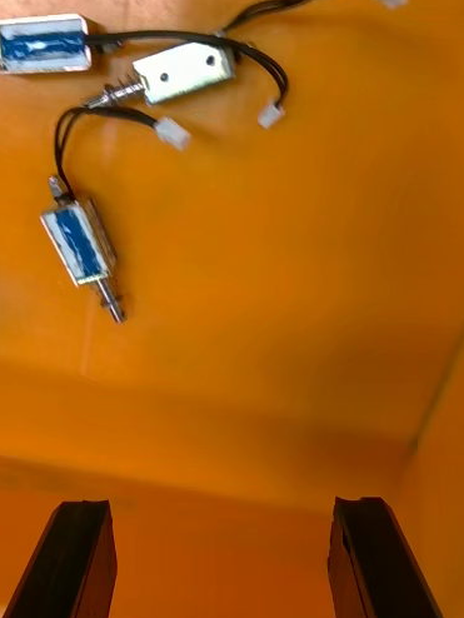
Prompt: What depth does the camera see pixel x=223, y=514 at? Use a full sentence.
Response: From the viewpoint of this photo, pixel x=223, y=514 is 236 millimeters away.

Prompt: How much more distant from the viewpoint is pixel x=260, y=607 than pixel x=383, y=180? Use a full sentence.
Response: Along the optical axis, pixel x=260, y=607 is offset behind pixel x=383, y=180 by 27 millimeters.

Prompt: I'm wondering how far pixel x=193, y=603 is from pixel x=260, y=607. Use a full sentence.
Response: From pixel x=260, y=607 to pixel x=193, y=603 it is 27 millimeters.

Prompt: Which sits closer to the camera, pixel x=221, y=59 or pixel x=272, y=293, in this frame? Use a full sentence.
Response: The nearer to the camera, of pixel x=221, y=59 and pixel x=272, y=293, is pixel x=221, y=59.

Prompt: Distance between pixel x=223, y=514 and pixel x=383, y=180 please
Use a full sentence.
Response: The estimated distance from pixel x=383, y=180 to pixel x=223, y=514 is 166 millimeters.

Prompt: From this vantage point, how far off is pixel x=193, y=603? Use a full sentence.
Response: Relative to the camera, pixel x=193, y=603 sits at a depth of 197 millimeters.

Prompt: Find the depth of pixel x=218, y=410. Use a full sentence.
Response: The z-distance from the camera to pixel x=218, y=410 is 220 millimeters.

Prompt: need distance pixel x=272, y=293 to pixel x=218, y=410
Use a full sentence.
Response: Between pixel x=272, y=293 and pixel x=218, y=410, the distance is 61 millimeters.

